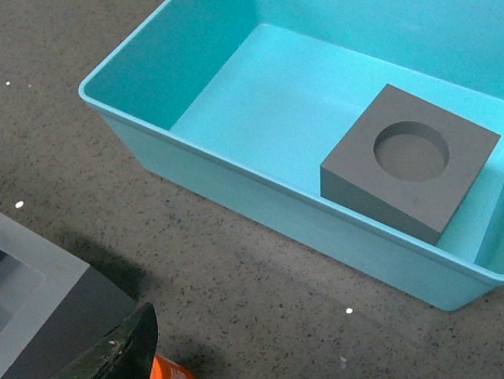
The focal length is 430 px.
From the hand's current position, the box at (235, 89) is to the left.
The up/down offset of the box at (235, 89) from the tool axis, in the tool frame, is 0.04 meters down.
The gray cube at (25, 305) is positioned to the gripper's left.
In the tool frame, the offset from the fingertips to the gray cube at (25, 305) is 0.16 meters to the left, 0.10 meters down and 0.11 meters forward.
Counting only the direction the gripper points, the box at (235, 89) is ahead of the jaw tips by 0.37 meters.
